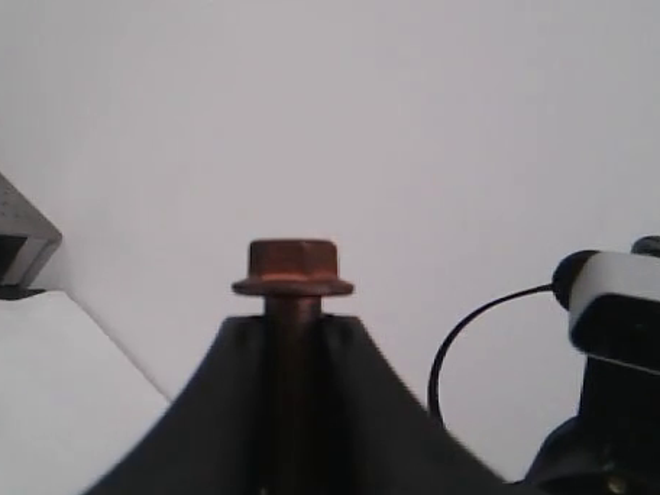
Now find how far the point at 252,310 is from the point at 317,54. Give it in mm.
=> 307
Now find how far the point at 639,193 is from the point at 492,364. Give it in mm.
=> 219
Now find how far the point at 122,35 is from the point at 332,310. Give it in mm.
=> 448
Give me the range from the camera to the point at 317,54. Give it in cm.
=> 81.4
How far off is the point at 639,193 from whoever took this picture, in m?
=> 0.713
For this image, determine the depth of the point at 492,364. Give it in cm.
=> 74.8
